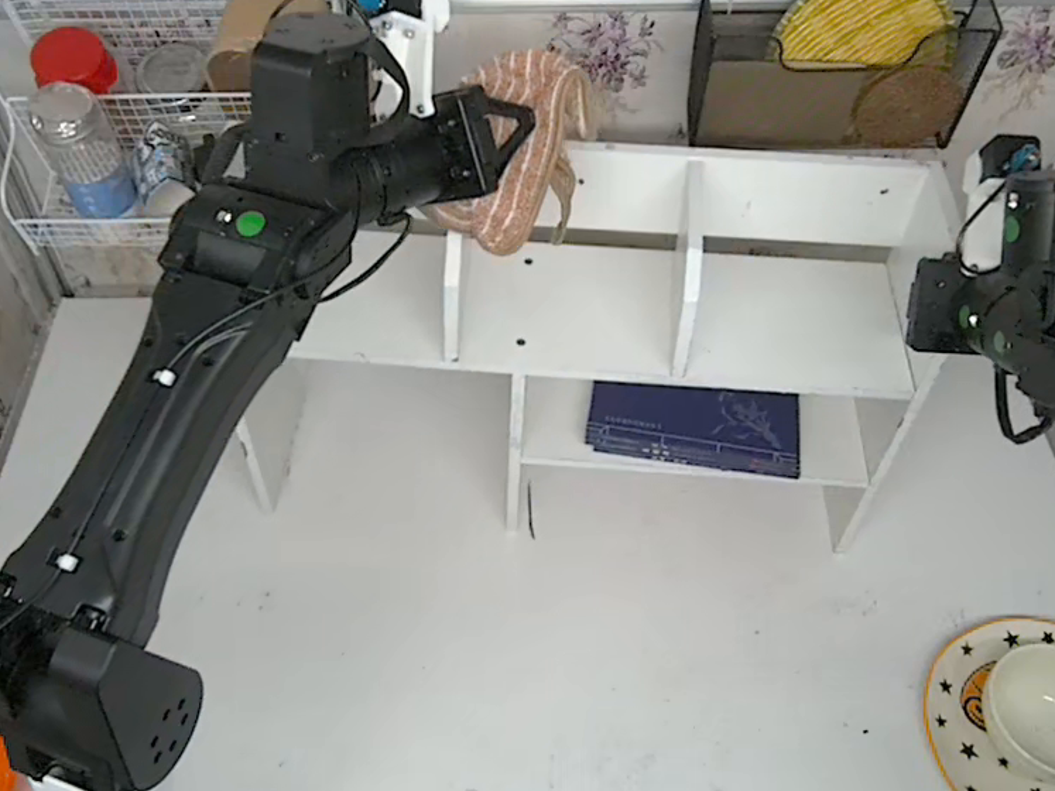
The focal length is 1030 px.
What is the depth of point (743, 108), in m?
0.992
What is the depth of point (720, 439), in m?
0.911
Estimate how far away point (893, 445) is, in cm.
87.3
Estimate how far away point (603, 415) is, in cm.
91.8
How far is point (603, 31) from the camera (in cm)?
104.0
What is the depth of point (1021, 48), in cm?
105.2
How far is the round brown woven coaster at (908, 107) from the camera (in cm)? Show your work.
Edge pixels: (852, 107), (963, 107)
True span ≈ 10.6 cm
Apparent span = 963 - 852 = 111 px
Depth = focal length × true span / apparent span = 1030 × 10.6 / 111 = 98.4 cm
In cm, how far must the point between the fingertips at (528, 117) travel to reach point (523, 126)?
1.6
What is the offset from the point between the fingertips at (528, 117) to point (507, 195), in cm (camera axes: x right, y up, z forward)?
-1.5, -5.8, -2.0
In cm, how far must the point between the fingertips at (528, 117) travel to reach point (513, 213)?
7.3
